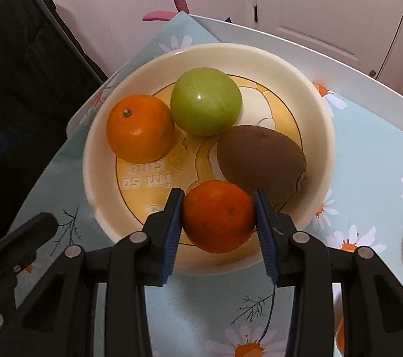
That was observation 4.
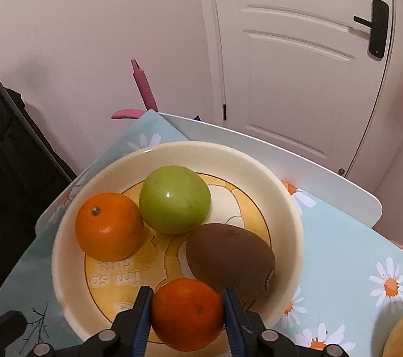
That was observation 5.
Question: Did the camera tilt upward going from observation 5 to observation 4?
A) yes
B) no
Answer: B

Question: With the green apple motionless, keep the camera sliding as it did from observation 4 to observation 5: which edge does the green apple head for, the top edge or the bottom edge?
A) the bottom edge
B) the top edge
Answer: A

